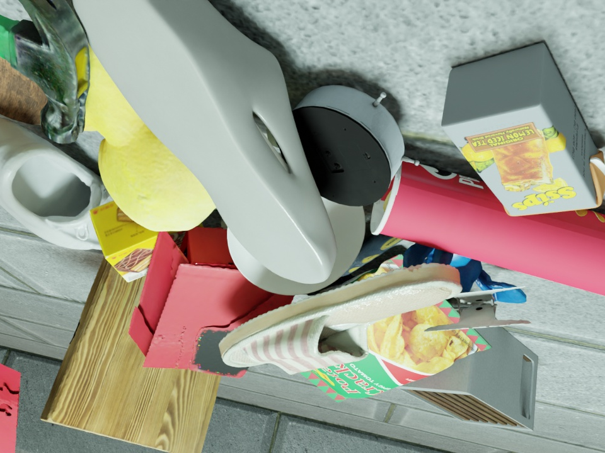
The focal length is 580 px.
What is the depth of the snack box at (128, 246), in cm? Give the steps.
Endpoints: (89, 211), (152, 254)
Physical span ≈ 8.4 cm
Span in pixels = sqrt((152 - 89)^2 + (254 - 211)^2) = 76 px
Depth = focal length * physical span / span in pixels = 580 * 8.4 / 76 = 64.1 cm
